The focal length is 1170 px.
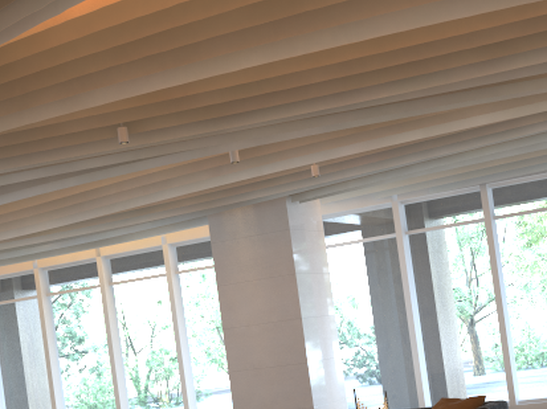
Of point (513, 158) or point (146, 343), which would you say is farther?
point (146, 343)

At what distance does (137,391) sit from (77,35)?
43.2 feet

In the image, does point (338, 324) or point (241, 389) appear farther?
point (338, 324)

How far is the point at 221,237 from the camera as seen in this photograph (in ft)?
55.4

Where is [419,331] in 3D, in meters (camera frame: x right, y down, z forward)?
(2.25, 1.98, 18.35)

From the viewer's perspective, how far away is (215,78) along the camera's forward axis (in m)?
9.93

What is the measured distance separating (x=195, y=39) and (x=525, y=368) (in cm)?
1114

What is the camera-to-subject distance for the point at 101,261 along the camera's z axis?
20.6 meters

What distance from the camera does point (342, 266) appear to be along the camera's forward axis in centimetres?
1896

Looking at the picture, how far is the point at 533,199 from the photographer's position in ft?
58.4

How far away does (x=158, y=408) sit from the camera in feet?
66.4

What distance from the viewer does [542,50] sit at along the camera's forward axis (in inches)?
378

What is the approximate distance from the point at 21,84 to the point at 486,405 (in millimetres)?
6823

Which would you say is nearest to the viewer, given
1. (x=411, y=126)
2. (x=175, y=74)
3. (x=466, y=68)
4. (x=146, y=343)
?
(x=175, y=74)

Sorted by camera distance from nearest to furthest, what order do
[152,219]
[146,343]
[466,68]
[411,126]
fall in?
[466,68]
[411,126]
[152,219]
[146,343]

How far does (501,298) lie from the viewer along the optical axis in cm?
1766

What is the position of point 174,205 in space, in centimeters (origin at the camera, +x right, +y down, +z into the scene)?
(-136, 2, 1605)

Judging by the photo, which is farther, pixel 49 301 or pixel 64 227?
pixel 49 301

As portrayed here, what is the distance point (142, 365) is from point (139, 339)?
0.47 metres

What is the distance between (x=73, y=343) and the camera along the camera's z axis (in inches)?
828

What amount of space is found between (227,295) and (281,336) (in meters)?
1.02

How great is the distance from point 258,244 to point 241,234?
30 centimetres

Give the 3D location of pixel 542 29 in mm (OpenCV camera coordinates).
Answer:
(2016, -1299, 9273)
